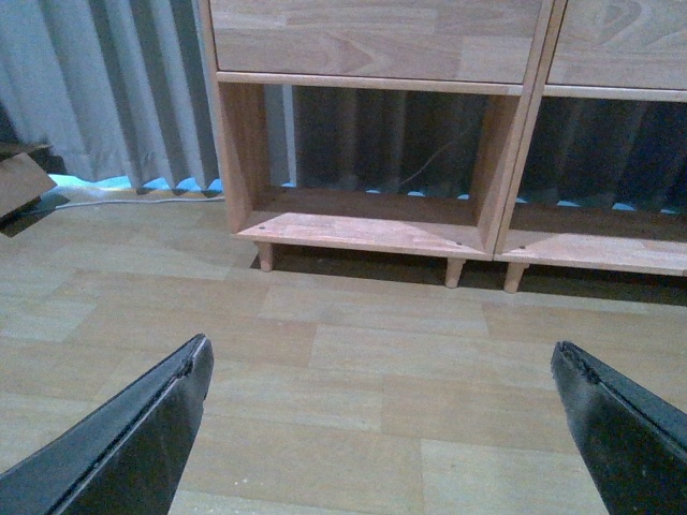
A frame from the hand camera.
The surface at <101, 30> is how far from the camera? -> 1107 mm
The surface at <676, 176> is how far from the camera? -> 1066 mm
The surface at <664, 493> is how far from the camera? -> 71 mm
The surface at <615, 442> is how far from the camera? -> 81 mm
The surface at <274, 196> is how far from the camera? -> 1144 mm
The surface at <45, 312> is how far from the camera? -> 909 mm
